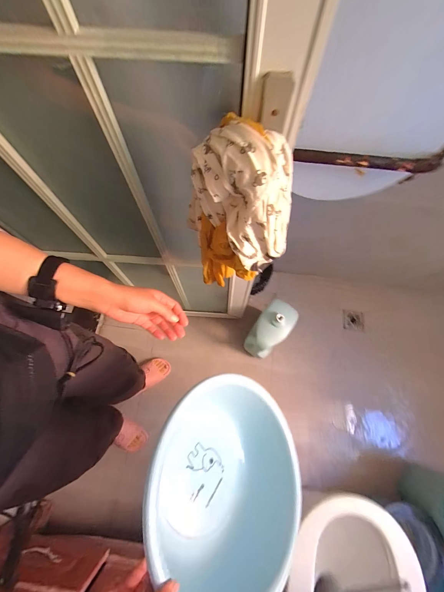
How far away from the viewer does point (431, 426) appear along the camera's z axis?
1547mm

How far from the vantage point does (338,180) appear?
0.553 m

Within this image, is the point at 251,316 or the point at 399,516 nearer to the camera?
the point at 399,516

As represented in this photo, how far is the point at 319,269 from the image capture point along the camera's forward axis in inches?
51.01

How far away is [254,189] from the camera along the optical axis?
0.953ft

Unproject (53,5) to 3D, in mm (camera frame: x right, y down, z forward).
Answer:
(-161, -277, 233)

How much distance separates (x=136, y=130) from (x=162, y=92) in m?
0.213

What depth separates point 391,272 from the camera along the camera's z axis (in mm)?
1179

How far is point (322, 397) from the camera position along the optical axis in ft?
4.088

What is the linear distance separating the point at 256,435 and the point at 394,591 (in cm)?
55.6

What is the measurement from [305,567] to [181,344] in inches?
34.54

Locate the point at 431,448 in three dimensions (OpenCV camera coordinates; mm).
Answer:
(1292, 937, 1503)

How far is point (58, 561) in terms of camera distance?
26.31 inches

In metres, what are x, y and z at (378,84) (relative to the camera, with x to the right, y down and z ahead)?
(0.232, -0.314, 0.362)

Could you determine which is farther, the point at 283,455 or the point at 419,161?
the point at 283,455

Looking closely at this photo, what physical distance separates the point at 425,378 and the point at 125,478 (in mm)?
1889

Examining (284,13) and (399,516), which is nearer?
(284,13)

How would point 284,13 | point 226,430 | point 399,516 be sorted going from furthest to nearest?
point 399,516 → point 226,430 → point 284,13

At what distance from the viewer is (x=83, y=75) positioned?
0.287 metres

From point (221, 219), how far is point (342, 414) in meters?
1.226

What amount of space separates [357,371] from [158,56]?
1.395 m

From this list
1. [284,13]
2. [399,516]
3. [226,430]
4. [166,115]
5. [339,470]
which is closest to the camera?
[284,13]

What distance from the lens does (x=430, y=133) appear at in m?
0.462
